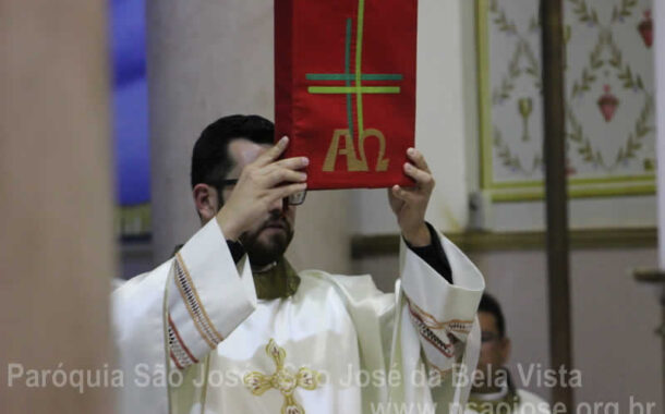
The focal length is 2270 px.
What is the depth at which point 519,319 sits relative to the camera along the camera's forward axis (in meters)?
9.75

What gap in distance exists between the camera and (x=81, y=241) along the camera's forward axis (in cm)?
220

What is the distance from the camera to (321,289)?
6283 millimetres

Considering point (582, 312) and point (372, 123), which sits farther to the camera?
point (582, 312)

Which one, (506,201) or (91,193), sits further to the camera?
(506,201)

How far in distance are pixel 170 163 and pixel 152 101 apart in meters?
0.34

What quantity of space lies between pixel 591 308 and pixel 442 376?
12.9 ft

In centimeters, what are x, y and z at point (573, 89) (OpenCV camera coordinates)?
(106, -52, 1002)

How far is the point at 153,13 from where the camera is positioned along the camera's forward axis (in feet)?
28.5

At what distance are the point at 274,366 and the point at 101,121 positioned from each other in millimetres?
3715

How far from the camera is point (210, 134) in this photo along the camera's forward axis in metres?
6.19

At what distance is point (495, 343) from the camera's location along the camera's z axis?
834 centimetres

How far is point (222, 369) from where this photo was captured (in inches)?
229

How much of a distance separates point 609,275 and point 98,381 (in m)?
7.51

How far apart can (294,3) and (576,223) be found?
4.84 metres

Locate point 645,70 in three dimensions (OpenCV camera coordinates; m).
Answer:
(1.37, -0.60, 9.96)

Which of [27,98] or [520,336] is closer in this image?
[27,98]

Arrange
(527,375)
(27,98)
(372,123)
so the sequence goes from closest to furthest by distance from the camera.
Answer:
(27,98), (372,123), (527,375)

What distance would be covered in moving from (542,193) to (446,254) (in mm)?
4348

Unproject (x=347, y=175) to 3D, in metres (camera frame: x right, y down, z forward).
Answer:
(0.03, -0.07, 5.31)

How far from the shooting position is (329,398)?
5885mm

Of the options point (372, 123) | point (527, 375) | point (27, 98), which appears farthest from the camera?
point (527, 375)

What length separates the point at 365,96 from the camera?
5397 millimetres
